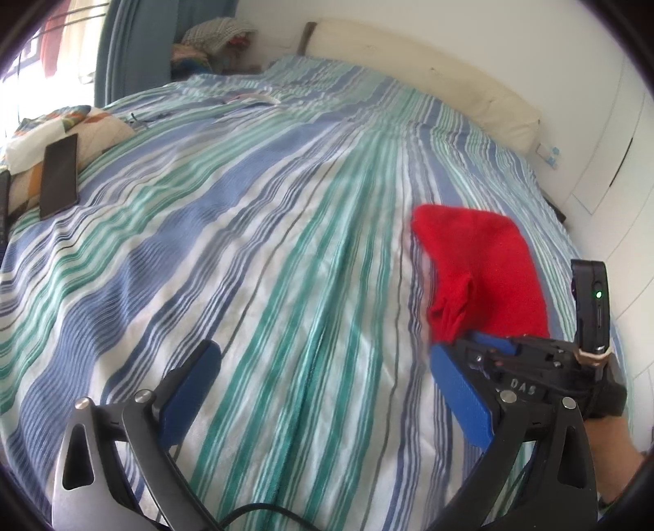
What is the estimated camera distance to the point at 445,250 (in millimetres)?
268

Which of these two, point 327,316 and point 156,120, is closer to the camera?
point 327,316

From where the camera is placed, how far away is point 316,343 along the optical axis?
0.175 metres

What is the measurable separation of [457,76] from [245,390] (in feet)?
5.816

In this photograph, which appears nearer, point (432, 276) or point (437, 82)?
point (432, 276)

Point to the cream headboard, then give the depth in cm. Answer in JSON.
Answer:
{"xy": [429, 78], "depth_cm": 109.3}

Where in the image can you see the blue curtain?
(131, 45)

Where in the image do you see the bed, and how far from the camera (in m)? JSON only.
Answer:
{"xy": [245, 245], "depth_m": 0.221}

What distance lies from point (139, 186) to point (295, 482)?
33.2 cm

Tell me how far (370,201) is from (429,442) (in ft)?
0.942

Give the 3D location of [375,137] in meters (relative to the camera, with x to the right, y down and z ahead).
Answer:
(0.130, -0.335, 0.563)

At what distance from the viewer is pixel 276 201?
0.275 metres

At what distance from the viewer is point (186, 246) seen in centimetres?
20.2

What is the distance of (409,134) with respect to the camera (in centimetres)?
77.9

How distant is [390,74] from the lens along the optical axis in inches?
45.18

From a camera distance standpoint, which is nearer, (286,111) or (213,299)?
(213,299)

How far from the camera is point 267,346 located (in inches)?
6.44

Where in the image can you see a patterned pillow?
(102,131)

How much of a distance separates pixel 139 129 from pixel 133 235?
1.123 ft

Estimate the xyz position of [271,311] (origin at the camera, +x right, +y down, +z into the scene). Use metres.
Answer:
(-0.039, 0.031, 0.183)

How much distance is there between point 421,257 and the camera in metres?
0.279
